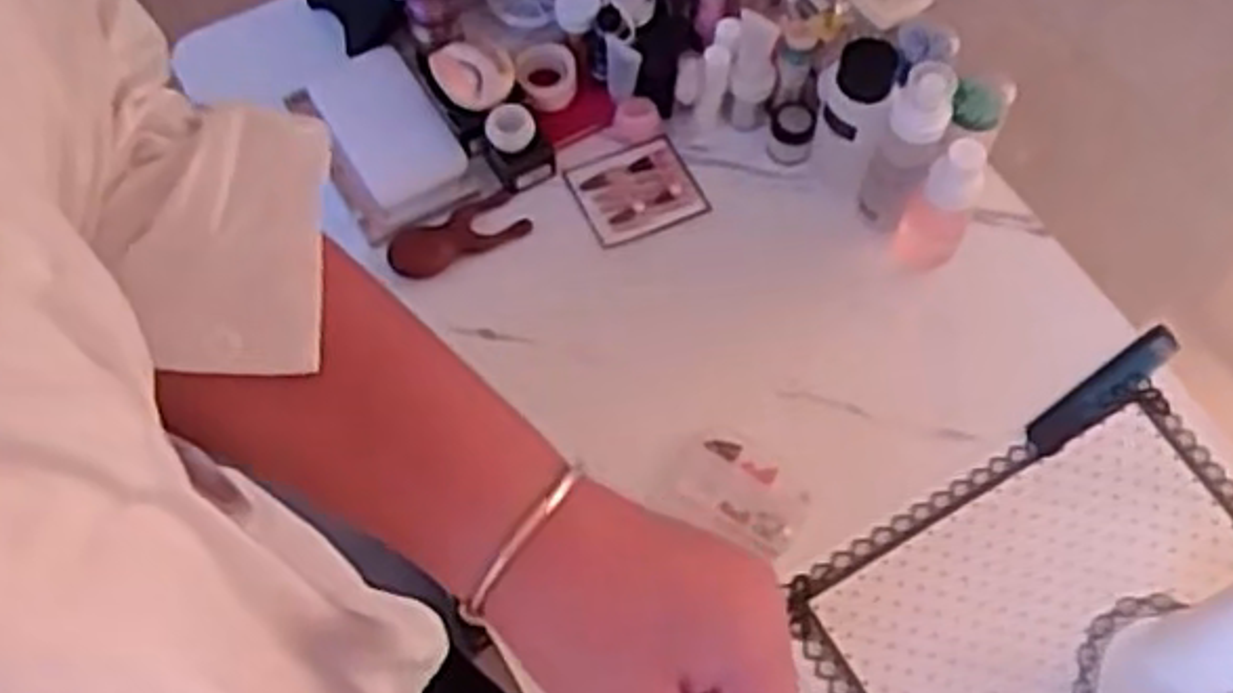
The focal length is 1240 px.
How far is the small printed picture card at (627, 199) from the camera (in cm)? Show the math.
Edge pixels: (580, 212), (688, 166)
Actual size ≈ 7.9 cm
Apparent size = √((688 − 580)² + (212 − 166)²) = 117 px
Distance from the camera = focal length × actual size / apparent size = 1240 × 7.9 / 117 = 83.7 cm
